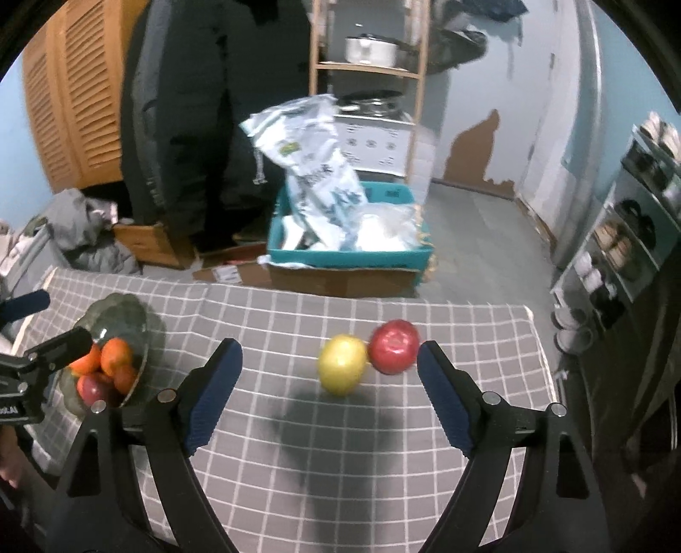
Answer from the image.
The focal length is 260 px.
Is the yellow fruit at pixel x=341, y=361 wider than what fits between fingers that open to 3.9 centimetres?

yep

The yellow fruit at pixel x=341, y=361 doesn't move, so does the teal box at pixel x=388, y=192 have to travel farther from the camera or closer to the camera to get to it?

closer

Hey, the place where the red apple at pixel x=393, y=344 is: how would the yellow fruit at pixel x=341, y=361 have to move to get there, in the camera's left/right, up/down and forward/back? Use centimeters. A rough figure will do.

right 7, up 2 and forward 2

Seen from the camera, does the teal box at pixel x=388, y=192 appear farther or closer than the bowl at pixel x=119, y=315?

farther

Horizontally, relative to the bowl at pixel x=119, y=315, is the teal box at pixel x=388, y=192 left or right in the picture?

right

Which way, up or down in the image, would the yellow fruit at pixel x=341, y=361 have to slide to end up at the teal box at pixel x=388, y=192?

up

